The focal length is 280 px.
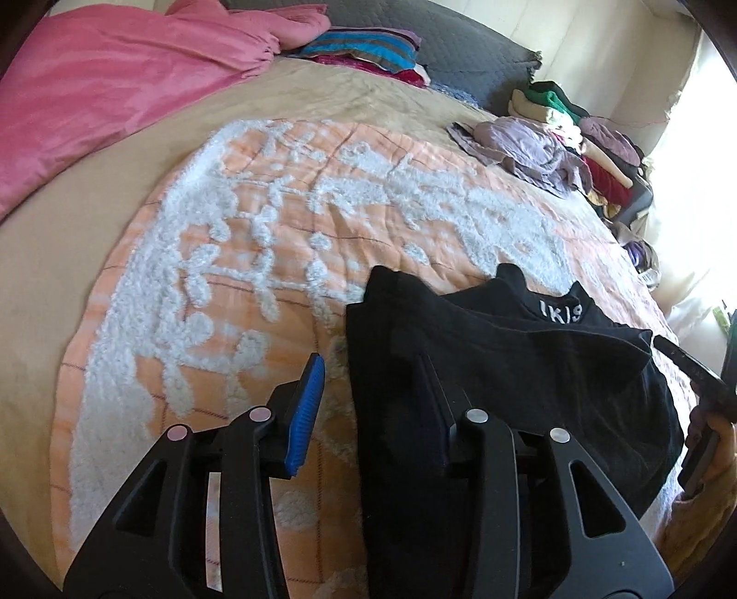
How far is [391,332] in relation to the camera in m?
0.137

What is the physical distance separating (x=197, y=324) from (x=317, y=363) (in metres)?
0.081

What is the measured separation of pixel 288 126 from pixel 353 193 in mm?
118

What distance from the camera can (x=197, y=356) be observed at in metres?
0.126

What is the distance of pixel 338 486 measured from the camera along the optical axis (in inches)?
4.38

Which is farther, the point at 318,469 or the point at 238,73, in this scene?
the point at 238,73

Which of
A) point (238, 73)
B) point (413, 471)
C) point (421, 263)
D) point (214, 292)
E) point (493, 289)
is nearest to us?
point (413, 471)

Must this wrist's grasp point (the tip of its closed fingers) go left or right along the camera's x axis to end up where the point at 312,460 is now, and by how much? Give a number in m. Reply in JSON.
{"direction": "left", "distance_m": 0.026}

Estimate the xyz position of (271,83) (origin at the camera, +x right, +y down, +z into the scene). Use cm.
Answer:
(-25.1, -54.9, 56.0)

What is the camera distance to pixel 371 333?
138mm

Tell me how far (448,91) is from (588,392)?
67.03 inches

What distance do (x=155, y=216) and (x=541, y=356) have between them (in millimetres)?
301

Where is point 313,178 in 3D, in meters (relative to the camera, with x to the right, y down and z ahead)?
(-0.054, -0.114, 0.262)

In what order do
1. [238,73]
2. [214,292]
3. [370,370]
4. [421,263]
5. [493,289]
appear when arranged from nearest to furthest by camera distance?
1. [370,370]
2. [214,292]
3. [493,289]
4. [421,263]
5. [238,73]

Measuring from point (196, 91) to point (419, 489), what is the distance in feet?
2.187

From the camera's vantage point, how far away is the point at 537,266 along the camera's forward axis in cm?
29.6

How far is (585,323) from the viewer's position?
0.238m

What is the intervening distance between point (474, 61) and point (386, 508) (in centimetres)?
203.0

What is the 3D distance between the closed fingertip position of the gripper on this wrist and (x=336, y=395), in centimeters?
2.6

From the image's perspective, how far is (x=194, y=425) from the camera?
0.105 m

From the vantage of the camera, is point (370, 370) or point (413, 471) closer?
point (413, 471)

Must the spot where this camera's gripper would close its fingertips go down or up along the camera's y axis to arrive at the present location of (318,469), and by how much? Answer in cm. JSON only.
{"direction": "down", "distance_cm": 4.8}

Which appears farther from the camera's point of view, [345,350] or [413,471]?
[345,350]

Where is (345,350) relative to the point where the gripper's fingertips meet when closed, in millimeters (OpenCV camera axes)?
(-13, -3, 25)

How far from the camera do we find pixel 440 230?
267mm

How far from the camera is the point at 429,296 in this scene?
152 mm

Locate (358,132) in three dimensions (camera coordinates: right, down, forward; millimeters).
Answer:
(-12, -201, 313)
